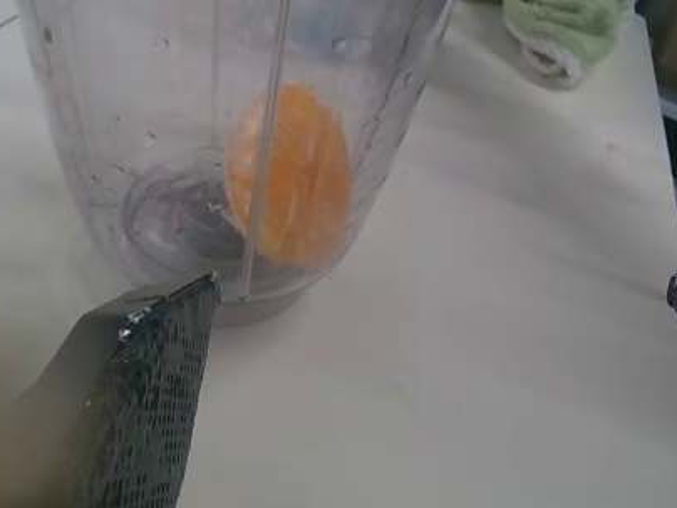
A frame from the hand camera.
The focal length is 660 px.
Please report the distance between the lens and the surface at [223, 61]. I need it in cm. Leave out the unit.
14.8

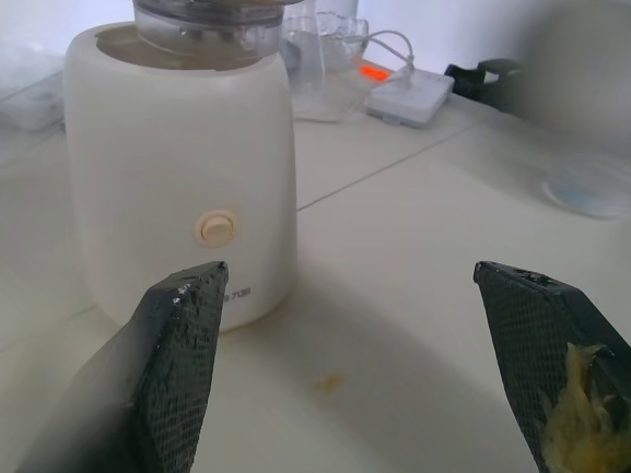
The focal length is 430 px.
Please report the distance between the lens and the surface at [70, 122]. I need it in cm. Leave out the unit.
20.9

